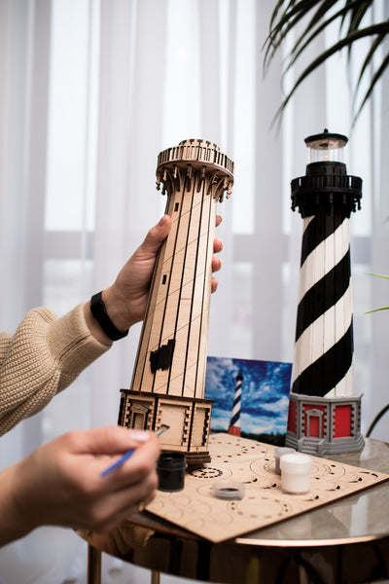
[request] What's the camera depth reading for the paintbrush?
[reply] roughly 52.8cm
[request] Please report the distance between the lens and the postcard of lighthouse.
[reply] roughly 87.0cm
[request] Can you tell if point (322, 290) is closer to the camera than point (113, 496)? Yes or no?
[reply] no
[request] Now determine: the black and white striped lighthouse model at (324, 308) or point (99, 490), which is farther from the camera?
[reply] the black and white striped lighthouse model at (324, 308)
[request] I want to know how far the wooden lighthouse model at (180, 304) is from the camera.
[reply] roughly 74.3cm
